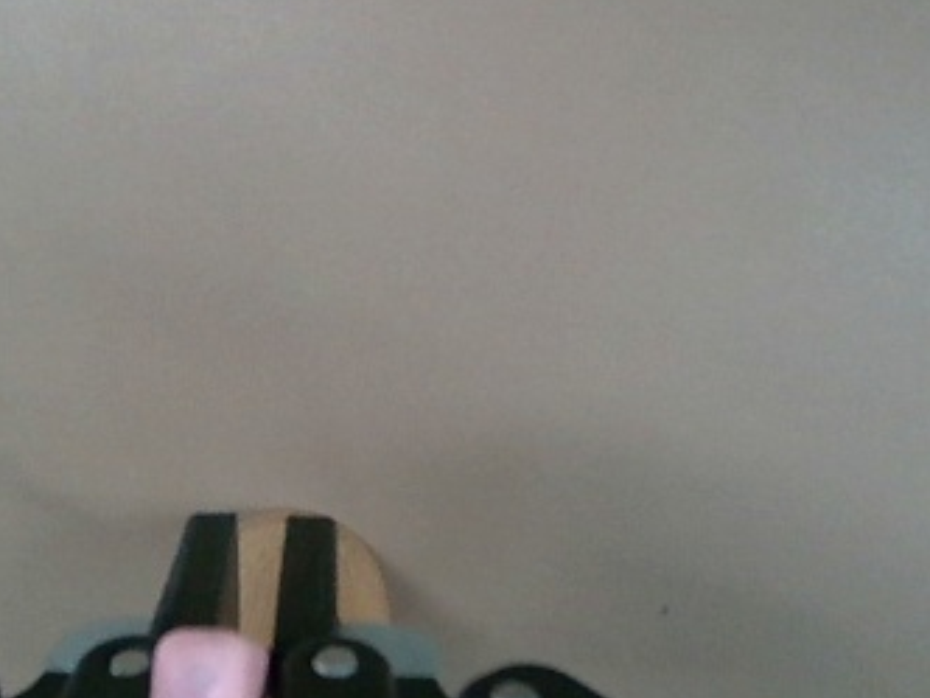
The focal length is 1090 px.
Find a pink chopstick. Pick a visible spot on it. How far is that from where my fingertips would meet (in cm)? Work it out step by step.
Where the fingertips would meet: at (266, 584), depth ≈ 16.4 cm
Pink chopstick: at (205, 676), depth ≈ 11.2 cm
Forward = object depth - fingertip depth = 11.2 - 16.4 = -5.2 cm
Right of the fingertips ≈ -0.3 cm
Down from the fingertips ≈ -0.9 cm
Total distance = √(forward² + right² + down²) = √((-5.2)² + (-0.3)² + (-0.9)²) = 5.3 cm
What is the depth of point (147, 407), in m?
0.43
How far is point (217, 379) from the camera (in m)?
0.43
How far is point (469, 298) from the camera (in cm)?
42.6
